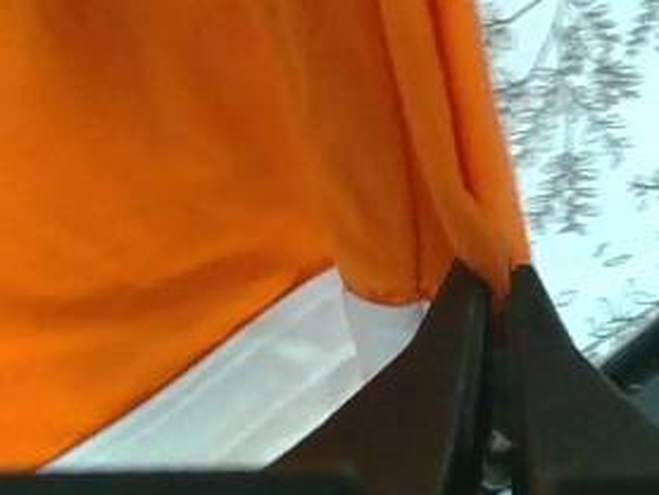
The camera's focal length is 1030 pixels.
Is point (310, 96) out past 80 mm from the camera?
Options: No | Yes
Yes

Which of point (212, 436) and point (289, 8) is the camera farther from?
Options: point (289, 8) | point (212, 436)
point (212, 436)

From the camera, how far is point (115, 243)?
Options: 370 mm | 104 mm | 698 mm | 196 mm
196 mm

